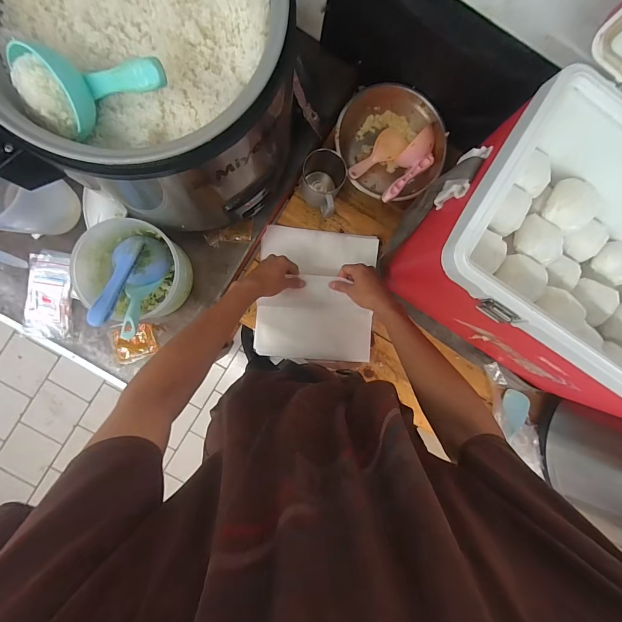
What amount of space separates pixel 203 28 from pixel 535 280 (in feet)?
1.85

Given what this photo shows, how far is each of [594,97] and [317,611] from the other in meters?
0.63

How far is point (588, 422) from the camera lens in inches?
26.19

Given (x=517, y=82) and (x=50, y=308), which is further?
(x=50, y=308)

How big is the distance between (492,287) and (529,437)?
0.55m

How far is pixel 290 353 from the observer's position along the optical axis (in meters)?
0.75

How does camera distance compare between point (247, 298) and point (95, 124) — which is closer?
point (95, 124)

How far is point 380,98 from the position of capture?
0.71 meters

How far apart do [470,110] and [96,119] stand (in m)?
0.64

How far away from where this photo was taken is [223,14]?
15.36 inches

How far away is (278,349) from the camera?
74.5 centimetres

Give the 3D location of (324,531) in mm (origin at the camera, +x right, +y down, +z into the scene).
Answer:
(9, 149, 229)

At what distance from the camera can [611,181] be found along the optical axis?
0.52 meters

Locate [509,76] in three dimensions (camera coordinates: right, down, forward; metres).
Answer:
(0.337, -0.398, 0.574)

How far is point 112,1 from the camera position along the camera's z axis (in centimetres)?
39.9

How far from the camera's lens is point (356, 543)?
0.22 m

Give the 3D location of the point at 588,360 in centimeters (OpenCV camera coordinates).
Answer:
(35.9, 6.3, 43.7)

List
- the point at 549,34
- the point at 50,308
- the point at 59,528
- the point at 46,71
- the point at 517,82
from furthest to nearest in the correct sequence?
the point at 50,308, the point at 517,82, the point at 549,34, the point at 46,71, the point at 59,528

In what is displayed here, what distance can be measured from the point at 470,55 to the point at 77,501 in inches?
32.05

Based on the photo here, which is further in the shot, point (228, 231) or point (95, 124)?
point (228, 231)

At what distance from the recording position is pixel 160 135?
1.366 ft

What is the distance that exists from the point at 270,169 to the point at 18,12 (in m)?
0.33

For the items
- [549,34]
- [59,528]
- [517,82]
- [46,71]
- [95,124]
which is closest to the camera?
[59,528]
